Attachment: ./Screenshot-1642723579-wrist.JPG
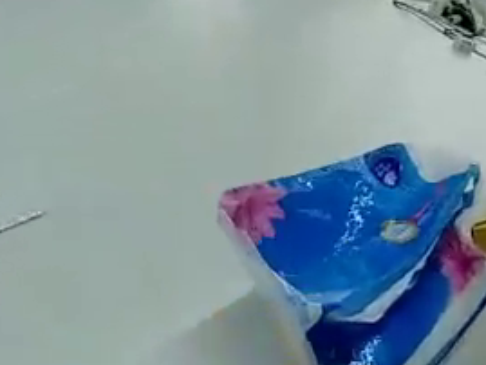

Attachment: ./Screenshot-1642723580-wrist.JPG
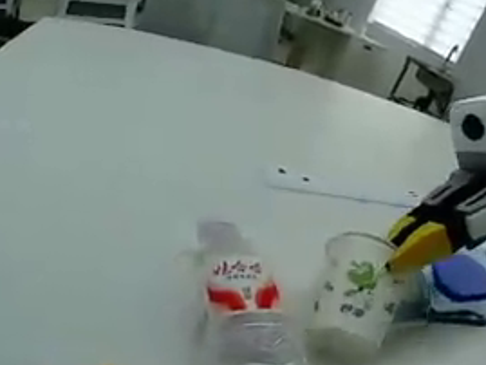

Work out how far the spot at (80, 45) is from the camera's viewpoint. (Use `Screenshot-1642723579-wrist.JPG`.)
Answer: Its depth is about 393 mm.
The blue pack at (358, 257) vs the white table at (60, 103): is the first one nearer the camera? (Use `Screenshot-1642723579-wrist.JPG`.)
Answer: Yes
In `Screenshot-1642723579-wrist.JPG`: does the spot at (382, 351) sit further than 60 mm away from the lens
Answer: Yes
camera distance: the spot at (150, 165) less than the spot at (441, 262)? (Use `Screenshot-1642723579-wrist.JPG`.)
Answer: No
